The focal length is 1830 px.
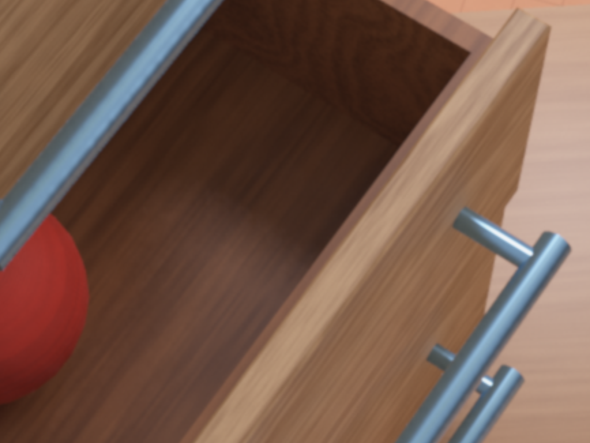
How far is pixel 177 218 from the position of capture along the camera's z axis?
64.7cm

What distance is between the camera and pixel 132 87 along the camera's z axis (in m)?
0.45

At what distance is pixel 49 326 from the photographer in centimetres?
57.8

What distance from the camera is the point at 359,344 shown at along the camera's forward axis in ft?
1.82

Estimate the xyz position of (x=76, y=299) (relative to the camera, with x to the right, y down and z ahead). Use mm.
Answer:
(-70, 25, 589)

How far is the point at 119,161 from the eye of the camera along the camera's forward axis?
0.66m

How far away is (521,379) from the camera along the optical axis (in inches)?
27.27

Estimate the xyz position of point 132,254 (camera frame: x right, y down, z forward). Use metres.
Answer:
(-0.057, 0.011, 0.642)

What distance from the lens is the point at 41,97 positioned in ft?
1.62

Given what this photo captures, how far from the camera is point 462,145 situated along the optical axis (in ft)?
1.74

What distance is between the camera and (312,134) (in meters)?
0.66
